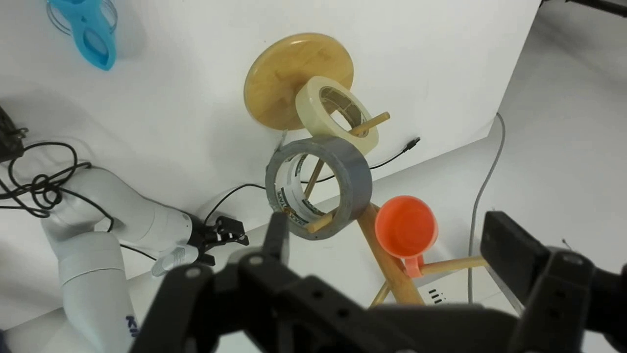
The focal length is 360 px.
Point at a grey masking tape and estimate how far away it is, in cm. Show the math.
Position in the image: (331, 148)
Edge pixels: (289, 143), (348, 223)
Apparent span = sqrt((348 - 289)^2 + (223 - 143)^2) = 99 px
Actual span ≈ 9.7 cm
Depth = focal length * actual span / apparent span = 360 * 9.7 / 99 = 35.3 cm
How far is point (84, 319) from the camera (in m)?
0.440
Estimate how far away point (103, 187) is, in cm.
50.1
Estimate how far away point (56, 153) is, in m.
0.474
